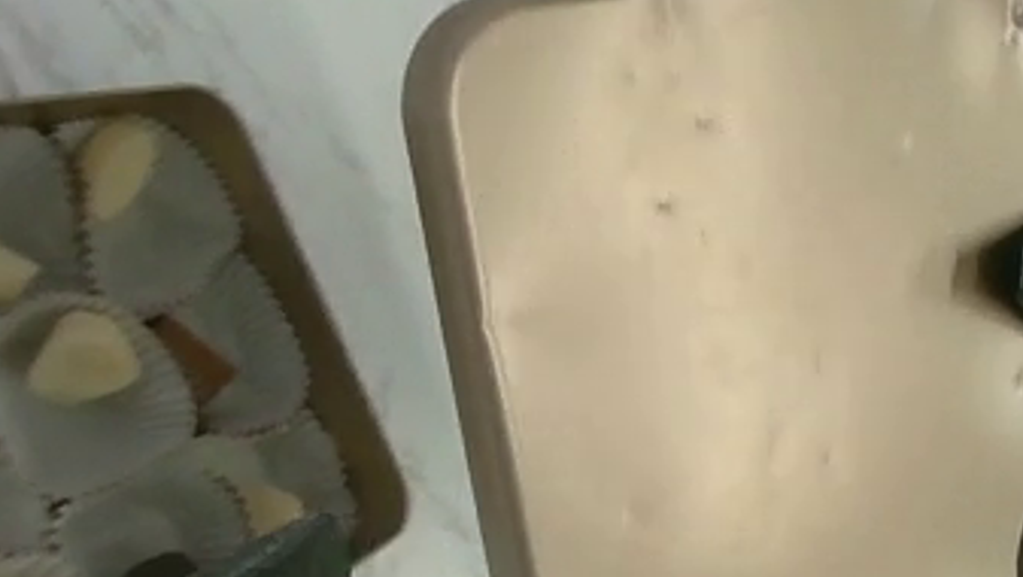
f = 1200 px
Does the chocolate measure less than 7.9 cm from side to side? (yes/no) Yes.
please estimate depth for the chocolate
Reply in plain English. Its depth is about 39.1 cm.
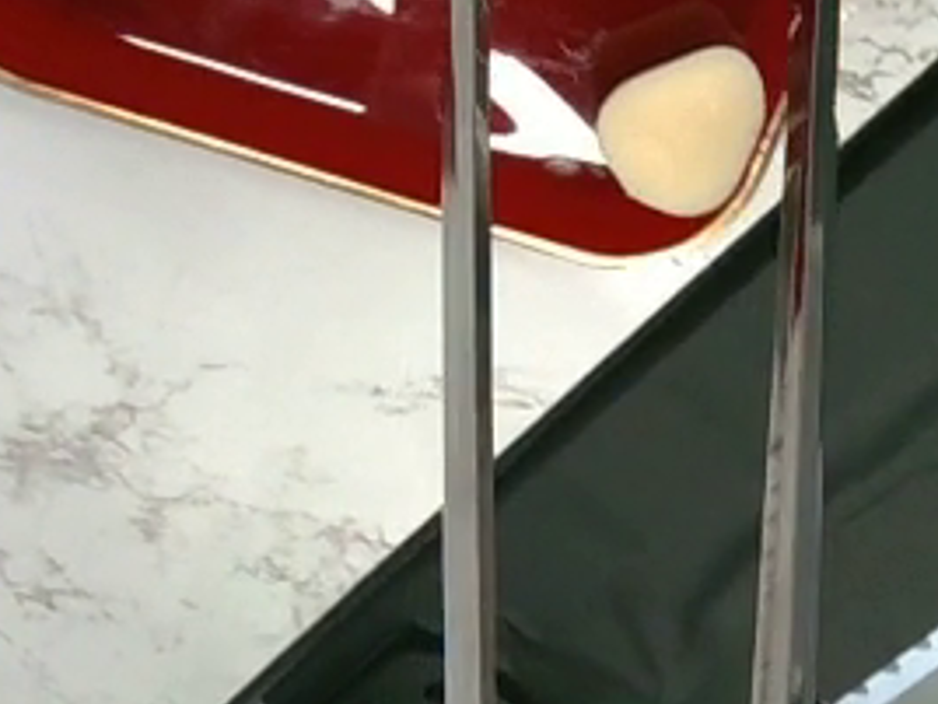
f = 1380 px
Does the cream heart measure less than 5.9 cm from side to side? (yes/no) Yes.
please estimate depth for the cream heart
Reply in plain English. Its depth is about 27.0 cm.
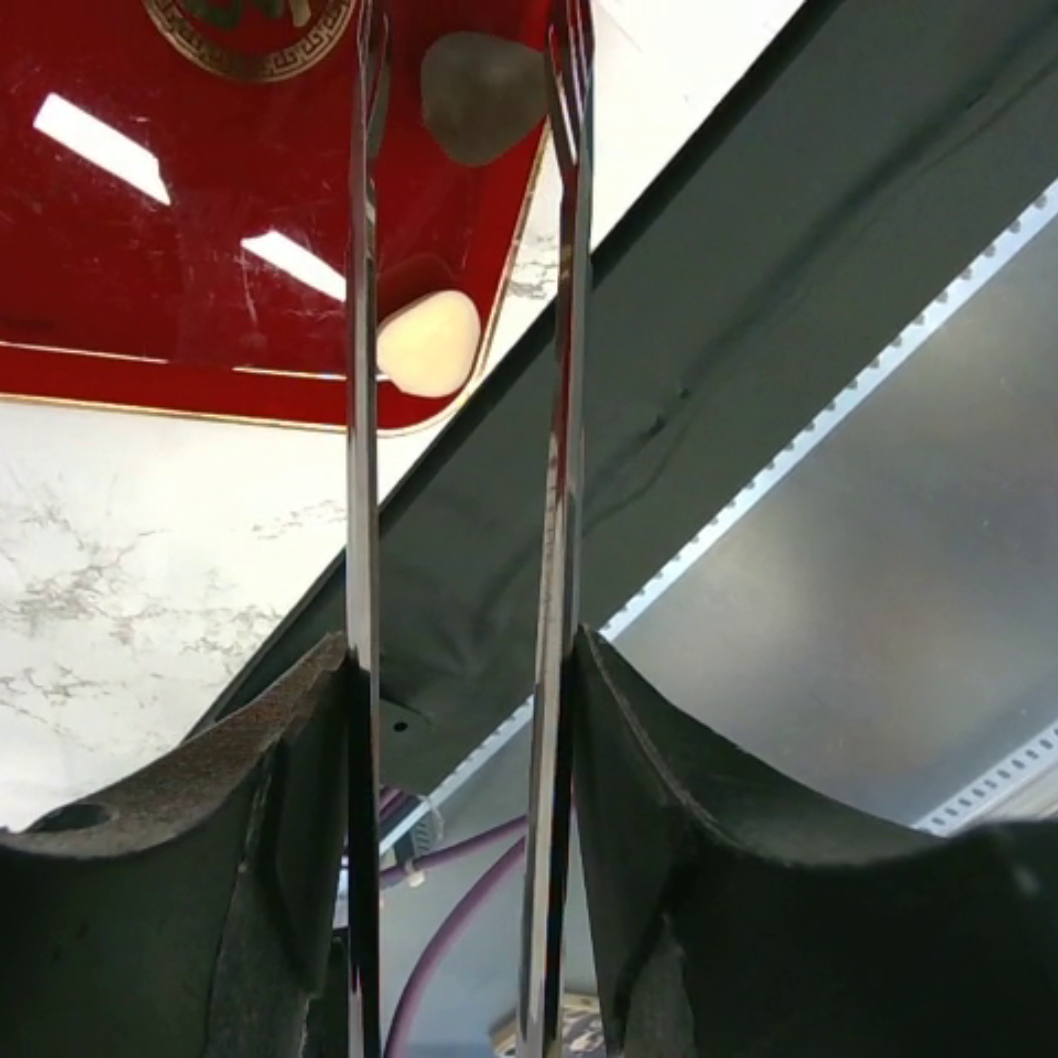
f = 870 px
please estimate depth for the red tray
Reply in plain English. Its depth is about 23.6 cm.
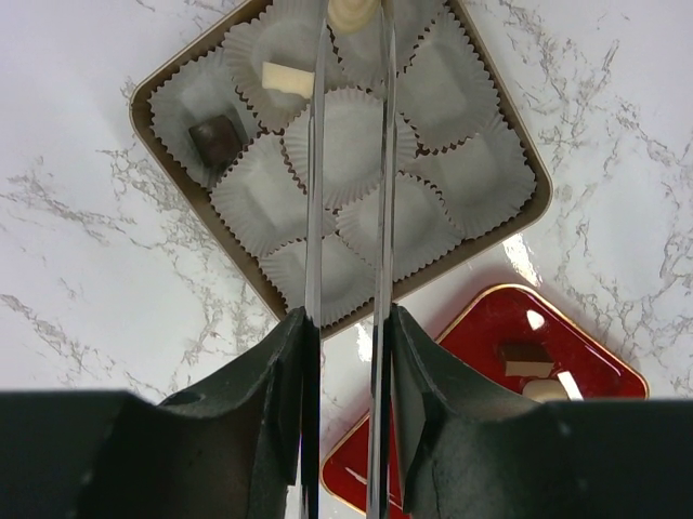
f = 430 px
please estimate depth for the gold tin
Reply in plain English. Its depth is about 25.6 cm.
